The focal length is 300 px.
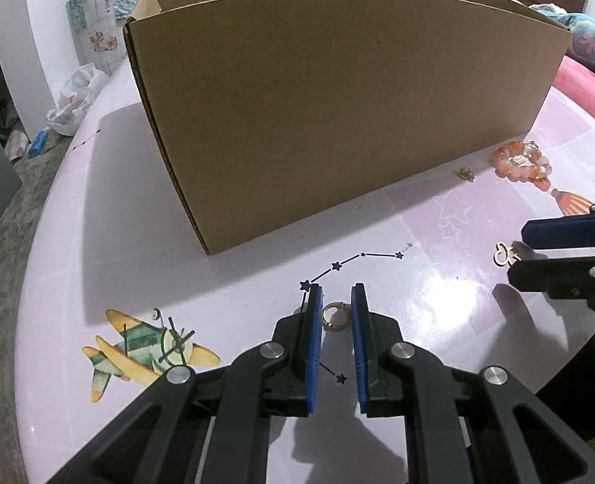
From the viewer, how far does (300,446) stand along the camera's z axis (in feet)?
0.317

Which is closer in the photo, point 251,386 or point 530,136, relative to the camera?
point 251,386

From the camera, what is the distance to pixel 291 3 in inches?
2.70

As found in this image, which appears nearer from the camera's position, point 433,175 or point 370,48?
point 370,48

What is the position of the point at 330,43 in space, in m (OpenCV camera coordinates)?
(0.009, -0.066, 0.085)

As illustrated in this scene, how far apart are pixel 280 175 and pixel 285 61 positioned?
0.167ft

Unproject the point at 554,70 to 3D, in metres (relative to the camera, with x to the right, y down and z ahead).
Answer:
(0.204, -0.137, 0.147)

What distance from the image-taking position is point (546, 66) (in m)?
0.139

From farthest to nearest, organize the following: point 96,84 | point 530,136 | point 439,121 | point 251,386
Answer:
point 96,84, point 530,136, point 439,121, point 251,386

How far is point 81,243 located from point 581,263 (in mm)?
265

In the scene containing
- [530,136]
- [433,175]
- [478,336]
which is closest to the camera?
[478,336]

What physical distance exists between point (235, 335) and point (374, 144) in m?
0.108

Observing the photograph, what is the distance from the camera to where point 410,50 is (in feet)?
0.318

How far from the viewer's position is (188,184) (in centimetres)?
10.9

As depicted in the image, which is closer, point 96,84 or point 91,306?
point 91,306

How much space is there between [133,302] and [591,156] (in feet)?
1.284

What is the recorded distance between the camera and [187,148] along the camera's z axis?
0.097 metres

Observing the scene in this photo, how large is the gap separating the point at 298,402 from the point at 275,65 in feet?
0.322

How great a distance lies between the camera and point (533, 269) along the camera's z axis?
0.109 m

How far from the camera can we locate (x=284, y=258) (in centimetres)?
14.6

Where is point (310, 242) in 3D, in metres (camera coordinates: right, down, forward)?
(0.007, 0.000, 0.151)

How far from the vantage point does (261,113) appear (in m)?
0.098
